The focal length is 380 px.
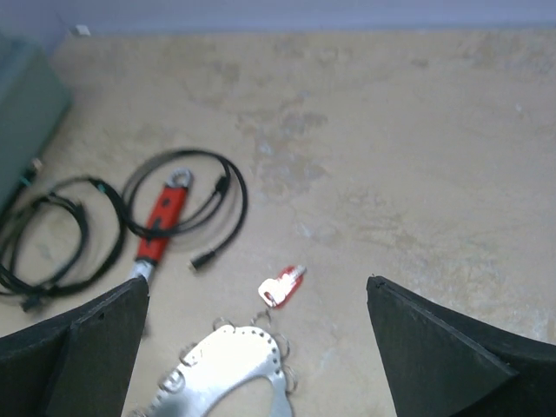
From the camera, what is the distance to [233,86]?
1.871 feet

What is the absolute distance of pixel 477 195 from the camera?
0.396 m

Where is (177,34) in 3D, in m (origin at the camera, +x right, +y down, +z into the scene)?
(-0.184, -0.317, 0.682)

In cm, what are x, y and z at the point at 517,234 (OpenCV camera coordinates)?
(22.8, 2.5, 36.7)

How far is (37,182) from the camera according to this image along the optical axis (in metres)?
0.550

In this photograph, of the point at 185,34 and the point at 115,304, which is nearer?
the point at 115,304

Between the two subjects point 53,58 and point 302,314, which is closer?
point 302,314

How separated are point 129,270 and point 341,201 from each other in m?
0.257

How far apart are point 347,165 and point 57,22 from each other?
742 mm

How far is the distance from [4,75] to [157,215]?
31.0cm

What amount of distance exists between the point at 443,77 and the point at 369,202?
211 millimetres

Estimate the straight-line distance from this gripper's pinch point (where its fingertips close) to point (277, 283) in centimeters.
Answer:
24.3

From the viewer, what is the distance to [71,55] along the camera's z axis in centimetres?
72.8

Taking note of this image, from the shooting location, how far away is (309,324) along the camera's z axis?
1.185ft

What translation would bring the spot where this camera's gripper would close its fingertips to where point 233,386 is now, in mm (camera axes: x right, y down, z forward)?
(-33, 136, 195)

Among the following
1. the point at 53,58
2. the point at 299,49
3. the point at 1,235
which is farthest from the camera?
the point at 53,58

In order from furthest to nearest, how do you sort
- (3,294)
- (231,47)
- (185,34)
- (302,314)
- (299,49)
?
(185,34) > (231,47) > (299,49) > (3,294) > (302,314)

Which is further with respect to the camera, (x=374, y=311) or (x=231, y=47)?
(x=231, y=47)

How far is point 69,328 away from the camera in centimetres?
8.8

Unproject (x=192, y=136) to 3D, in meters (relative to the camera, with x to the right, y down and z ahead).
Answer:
(-0.122, -0.101, 0.531)

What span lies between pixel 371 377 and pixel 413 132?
28.1 centimetres

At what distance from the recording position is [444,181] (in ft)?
1.356

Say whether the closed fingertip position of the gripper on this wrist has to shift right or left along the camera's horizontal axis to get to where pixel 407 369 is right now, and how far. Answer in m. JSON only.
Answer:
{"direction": "right", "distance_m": 0.046}

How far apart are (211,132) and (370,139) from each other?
0.708ft

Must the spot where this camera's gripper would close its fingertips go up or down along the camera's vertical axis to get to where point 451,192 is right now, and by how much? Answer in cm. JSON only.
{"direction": "up", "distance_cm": 4.5}

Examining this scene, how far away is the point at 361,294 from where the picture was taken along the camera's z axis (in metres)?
0.366

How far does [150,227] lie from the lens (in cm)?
44.0
